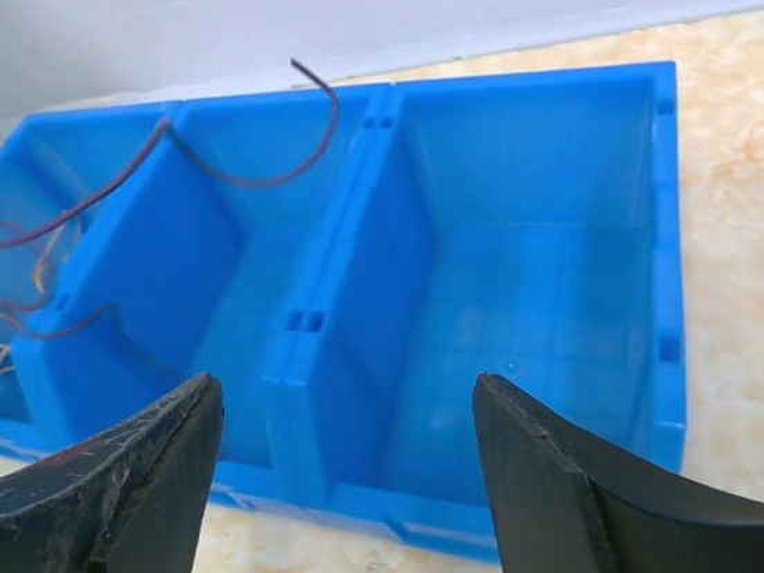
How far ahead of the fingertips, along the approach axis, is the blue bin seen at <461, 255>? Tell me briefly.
Around 8.1 in to go.
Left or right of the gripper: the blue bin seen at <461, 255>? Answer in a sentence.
Pretty sure it's right.
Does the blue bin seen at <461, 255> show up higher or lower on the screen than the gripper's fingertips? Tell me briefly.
In the picture, the blue bin seen at <461, 255> appears higher than the gripper's fingertips.
